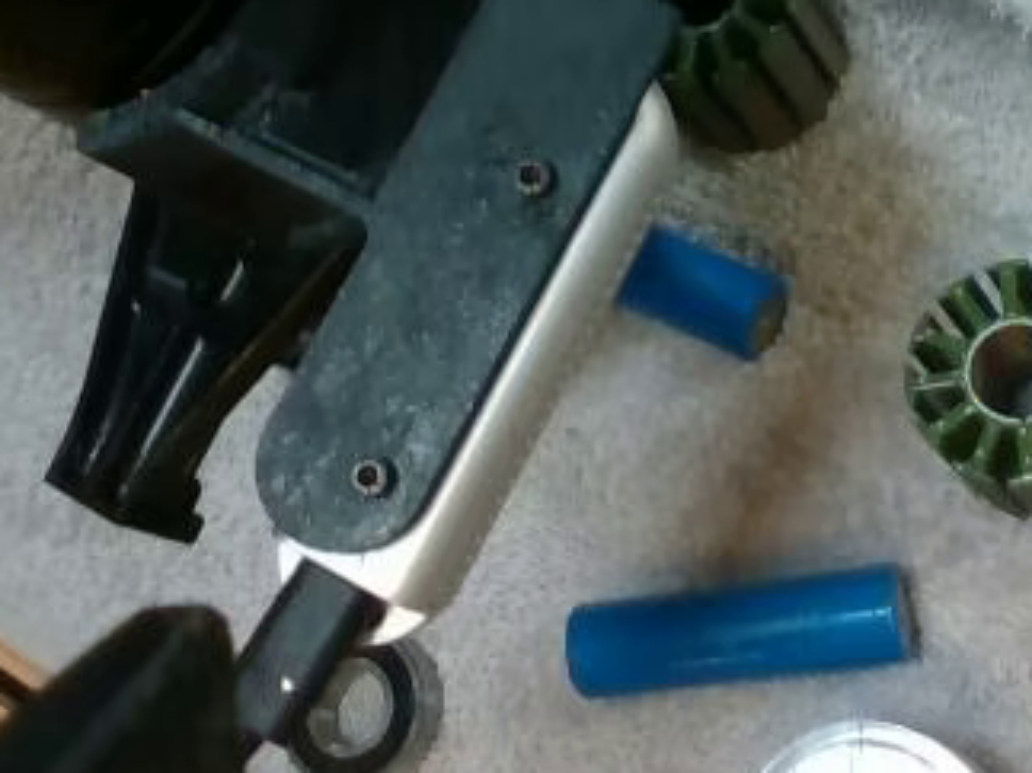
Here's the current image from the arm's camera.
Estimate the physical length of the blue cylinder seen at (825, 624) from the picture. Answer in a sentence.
The longest side of the blue cylinder seen at (825, 624) is approximately 6.5cm.
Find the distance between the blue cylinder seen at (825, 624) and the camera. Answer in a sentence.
The picture puts the blue cylinder seen at (825, 624) at a depth of 34.9cm.
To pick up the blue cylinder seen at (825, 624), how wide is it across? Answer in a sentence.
The physical width of the blue cylinder seen at (825, 624) comes out to 1.6cm.
